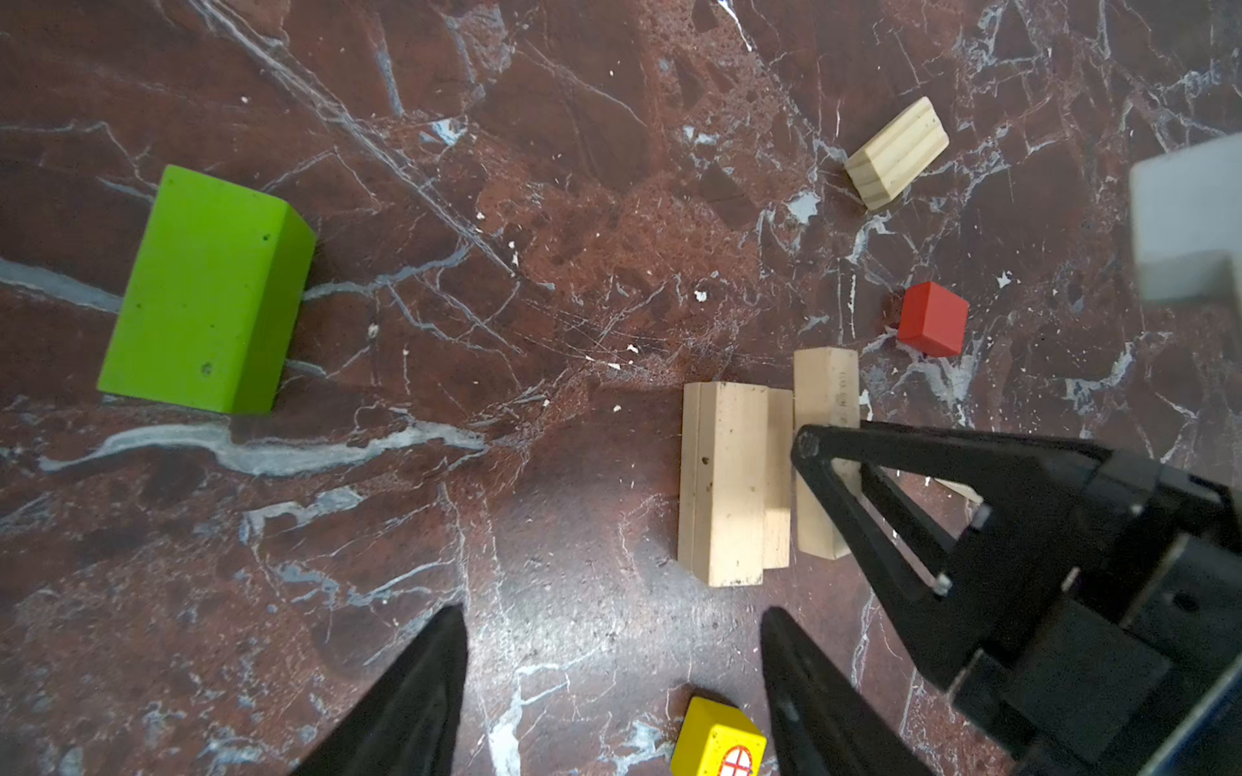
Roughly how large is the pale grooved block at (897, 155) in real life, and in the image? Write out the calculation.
True size ≈ 6.2 cm
Edges: (858, 190), (939, 119)
Apparent size = sqrt((939 - 858)^2 + (190 - 119)^2) = 108 px
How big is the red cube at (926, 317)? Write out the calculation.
True size ≈ 3.5 cm
Edges: (902, 313), (965, 325)
Apparent size = sqrt((965 - 902)^2 + (325 - 313)^2) = 64 px
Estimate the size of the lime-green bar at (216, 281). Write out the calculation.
True size ≈ 6.1 cm
Edges: (181, 405), (244, 187)
Apparent size = sqrt((244 - 181)^2 + (405 - 187)^2) = 227 px
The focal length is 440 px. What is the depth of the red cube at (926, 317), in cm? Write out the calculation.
Distance from the camera = focal length * true size / apparent size = 440 * 3.5 / 64 = 24.1 cm
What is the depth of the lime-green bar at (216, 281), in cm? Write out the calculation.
Distance from the camera = focal length * true size / apparent size = 440 * 6.1 / 227 = 11.8 cm
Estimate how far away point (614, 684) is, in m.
0.184
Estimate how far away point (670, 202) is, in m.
0.203
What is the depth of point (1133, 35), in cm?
33.9
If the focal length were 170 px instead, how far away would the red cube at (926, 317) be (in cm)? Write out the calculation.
Distance from the camera = focal length * true size / apparent size = 170 * 3.5 / 64 = 9.3 cm
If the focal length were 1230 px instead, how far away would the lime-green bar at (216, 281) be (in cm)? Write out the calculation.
Distance from the camera = focal length * true size / apparent size = 1230 * 6.1 / 227 = 33.1 cm
